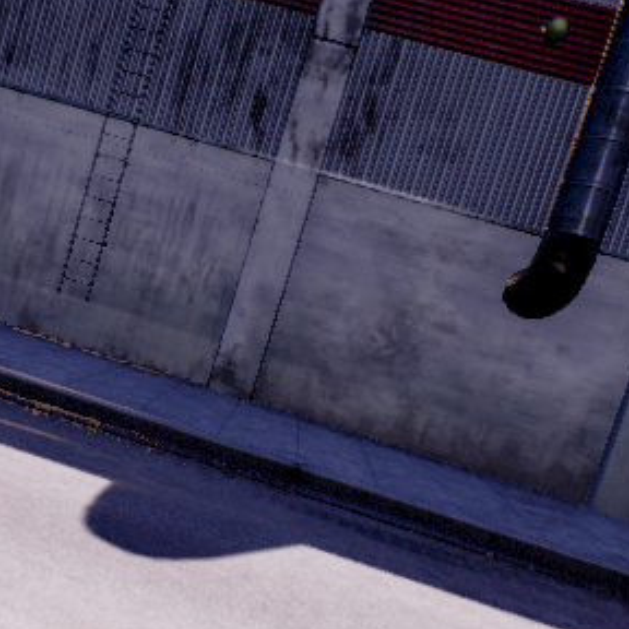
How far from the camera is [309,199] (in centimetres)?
1439

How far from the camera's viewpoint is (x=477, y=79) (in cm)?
1466

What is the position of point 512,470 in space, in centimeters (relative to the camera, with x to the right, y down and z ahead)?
(390, 321, 1477)

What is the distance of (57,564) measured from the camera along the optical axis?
523 centimetres

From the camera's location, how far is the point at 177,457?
944cm

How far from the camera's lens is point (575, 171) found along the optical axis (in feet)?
42.7

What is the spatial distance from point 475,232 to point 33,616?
12006 millimetres

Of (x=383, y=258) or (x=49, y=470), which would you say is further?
(x=383, y=258)

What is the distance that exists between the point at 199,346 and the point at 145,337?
119 cm

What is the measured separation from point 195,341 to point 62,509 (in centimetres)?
837

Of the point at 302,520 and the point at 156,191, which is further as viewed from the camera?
the point at 156,191

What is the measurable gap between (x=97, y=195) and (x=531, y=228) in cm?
892

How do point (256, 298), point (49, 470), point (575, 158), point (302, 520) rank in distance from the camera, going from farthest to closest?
point (256, 298), point (575, 158), point (302, 520), point (49, 470)

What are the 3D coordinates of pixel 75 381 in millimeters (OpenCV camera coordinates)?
(-3943, 1101, 10950)

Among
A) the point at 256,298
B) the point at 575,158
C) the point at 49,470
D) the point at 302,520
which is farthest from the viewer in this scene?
the point at 256,298

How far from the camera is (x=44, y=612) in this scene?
4.50m

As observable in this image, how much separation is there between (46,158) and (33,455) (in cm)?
887

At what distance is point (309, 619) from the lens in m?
5.84

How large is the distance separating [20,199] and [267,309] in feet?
19.2

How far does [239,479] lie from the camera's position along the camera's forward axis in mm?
9371

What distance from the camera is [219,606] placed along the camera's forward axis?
5.51m

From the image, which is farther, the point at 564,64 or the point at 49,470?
the point at 564,64

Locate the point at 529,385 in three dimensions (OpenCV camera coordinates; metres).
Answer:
(4.20, 1.47, 14.76)
